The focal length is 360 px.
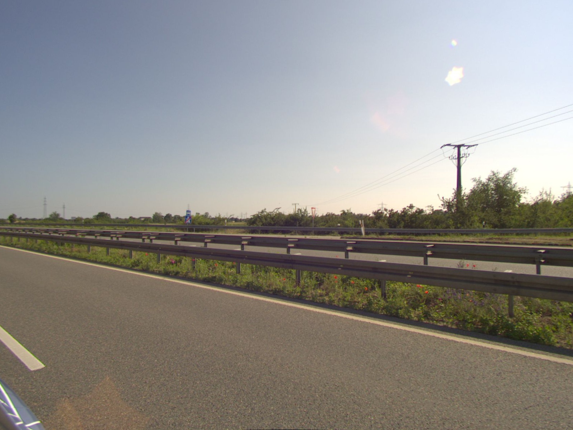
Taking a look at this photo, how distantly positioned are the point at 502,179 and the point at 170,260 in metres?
44.9

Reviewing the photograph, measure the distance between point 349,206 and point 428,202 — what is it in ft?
26.3

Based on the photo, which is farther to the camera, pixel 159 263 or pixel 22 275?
pixel 159 263

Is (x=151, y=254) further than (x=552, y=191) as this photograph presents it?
No

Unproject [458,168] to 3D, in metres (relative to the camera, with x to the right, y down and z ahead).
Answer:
(24.33, -6.32, 50.29)

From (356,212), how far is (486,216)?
12.4 m

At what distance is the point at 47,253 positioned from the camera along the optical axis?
15013mm

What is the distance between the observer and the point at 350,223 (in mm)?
35496

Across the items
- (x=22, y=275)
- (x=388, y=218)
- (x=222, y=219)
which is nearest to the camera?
(x=22, y=275)

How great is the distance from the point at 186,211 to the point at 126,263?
112 feet

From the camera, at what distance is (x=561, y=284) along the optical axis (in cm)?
446

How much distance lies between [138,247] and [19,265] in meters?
3.52

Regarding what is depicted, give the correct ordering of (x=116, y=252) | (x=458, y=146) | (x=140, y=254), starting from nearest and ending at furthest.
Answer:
(x=140, y=254) → (x=116, y=252) → (x=458, y=146)

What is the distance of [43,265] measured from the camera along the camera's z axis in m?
11.0

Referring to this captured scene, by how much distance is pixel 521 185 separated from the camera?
143 ft

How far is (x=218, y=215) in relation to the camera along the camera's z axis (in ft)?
139

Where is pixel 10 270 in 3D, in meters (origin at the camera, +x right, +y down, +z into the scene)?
(-7.92, 1.53, 10.26)

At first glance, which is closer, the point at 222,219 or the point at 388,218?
the point at 388,218

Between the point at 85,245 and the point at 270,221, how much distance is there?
23.1 metres

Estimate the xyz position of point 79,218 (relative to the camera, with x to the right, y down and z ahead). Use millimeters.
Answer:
(-39827, 558, 68954)

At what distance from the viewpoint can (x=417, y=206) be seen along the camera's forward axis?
36355 millimetres

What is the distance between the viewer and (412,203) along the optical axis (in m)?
35.9

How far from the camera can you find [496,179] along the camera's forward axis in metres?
45.3
